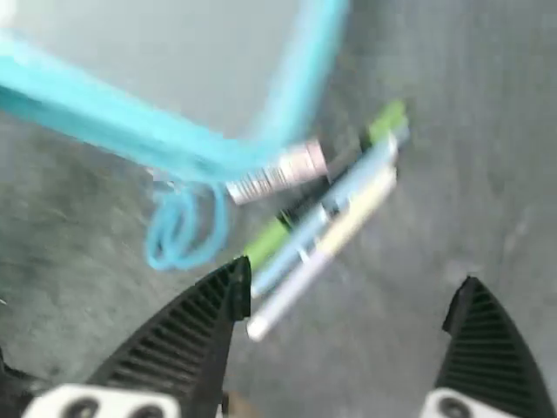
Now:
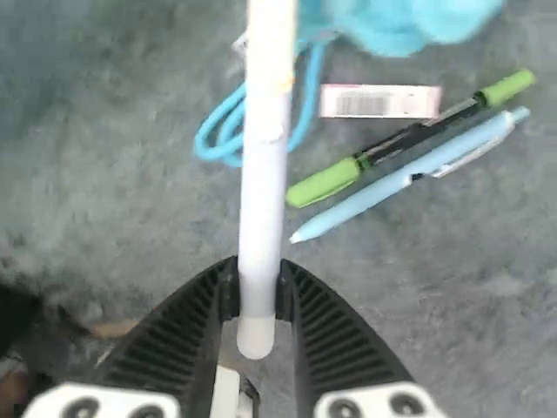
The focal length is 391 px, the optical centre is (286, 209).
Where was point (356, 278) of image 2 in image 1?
[330, 311]
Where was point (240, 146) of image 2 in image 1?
[185, 244]
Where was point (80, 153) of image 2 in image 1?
[72, 295]
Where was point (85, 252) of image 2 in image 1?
hidden
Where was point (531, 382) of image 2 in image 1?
[541, 346]
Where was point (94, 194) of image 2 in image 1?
[95, 321]
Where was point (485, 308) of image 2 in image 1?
hidden
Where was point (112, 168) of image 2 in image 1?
[100, 297]
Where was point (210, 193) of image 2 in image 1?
[180, 288]
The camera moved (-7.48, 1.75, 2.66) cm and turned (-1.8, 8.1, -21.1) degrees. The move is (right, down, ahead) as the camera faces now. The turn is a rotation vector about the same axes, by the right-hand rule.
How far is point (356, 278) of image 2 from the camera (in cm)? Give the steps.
Same point in image 1: (330, 311)
Lens distortion: small
Without the rotation = (330, 311) rotated by (1.8, -8.1, 21.1) degrees = (239, 297)
Parallax in x = 239 − 356 = -117 px
Pixels from centre = 239 − 286 = -47 px
Depth = (focal length × move right − pixels from centre × move ahead) ÷ parallax = (391 × (-7.48) − (-47) × 2.66) ÷ (-117) = (-2924.68 − (-125.02)) ÷ (-117) = -2799.66 ÷ (-117) = 23.9 cm
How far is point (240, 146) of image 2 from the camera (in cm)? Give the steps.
Same point in image 1: (185, 244)
Lens distortion: small
Without the rotation = (185, 244) rotated by (1.8, -8.1, 21.1) degrees = (121, 182)
Parallax in x = 121 − 240 = -119 px
Pixels from centre = 121 − 286 = -165 px
Depth = (focal length × move right − pixels from centre × move ahead) ÷ parallax = (391 × (-7.48) − (-165) × 2.66) ÷ (-119) = (-2924.68 − (-438.9)) ÷ (-119) = -2485.78 ÷ (-119) = 20.9 cm
